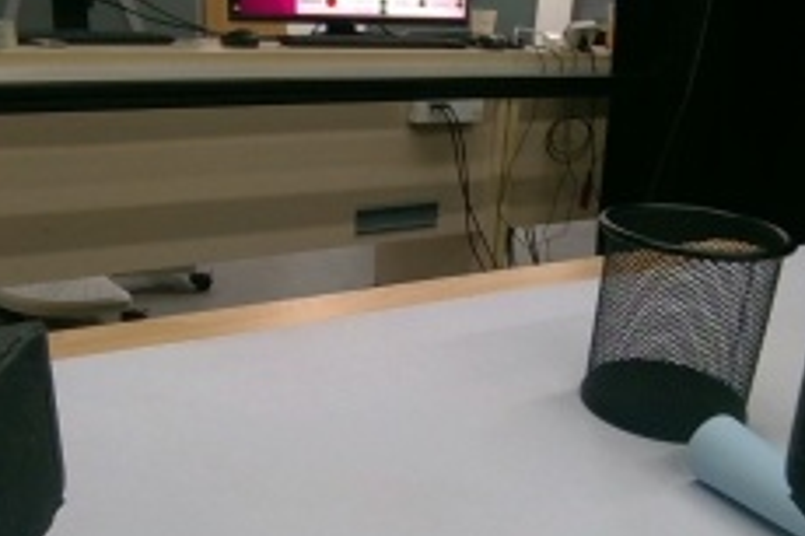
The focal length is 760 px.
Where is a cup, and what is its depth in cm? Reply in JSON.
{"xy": [691, 275], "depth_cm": 33.7}
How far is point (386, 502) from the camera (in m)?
0.32
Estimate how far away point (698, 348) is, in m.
0.35
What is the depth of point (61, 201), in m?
1.41
